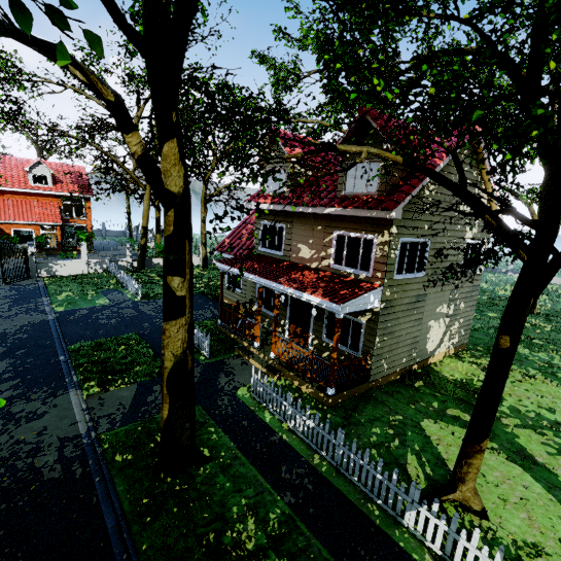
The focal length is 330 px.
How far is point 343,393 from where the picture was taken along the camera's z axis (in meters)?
10.7

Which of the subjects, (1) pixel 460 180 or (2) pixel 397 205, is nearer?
(1) pixel 460 180

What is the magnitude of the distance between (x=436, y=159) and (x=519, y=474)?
9526 millimetres

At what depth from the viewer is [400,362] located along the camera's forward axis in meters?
12.6

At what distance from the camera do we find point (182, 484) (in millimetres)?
7386

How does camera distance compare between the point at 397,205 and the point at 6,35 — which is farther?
the point at 397,205

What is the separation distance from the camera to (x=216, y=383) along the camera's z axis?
461 inches

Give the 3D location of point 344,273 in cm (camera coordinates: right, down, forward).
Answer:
(239, -26, 1214)

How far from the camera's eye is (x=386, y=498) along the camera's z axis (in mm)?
7104

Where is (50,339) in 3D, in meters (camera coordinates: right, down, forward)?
(-10.06, 2.61, 14.94)

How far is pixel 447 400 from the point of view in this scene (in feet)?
36.8

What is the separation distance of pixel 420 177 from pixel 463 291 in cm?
689

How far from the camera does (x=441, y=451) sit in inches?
339

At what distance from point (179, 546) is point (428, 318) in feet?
36.9

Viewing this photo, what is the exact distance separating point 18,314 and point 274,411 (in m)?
15.5

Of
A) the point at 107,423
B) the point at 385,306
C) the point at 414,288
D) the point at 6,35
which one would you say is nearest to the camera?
the point at 6,35

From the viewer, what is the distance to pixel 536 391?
12272 mm

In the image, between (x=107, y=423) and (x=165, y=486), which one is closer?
(x=165, y=486)

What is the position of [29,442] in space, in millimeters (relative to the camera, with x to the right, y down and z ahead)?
(-6385, 4136, 8571)

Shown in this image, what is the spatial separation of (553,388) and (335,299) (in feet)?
34.0

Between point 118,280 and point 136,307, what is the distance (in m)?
6.96

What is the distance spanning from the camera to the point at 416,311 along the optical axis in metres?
12.5

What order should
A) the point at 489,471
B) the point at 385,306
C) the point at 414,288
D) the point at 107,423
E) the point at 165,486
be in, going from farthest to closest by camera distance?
the point at 414,288, the point at 385,306, the point at 107,423, the point at 489,471, the point at 165,486
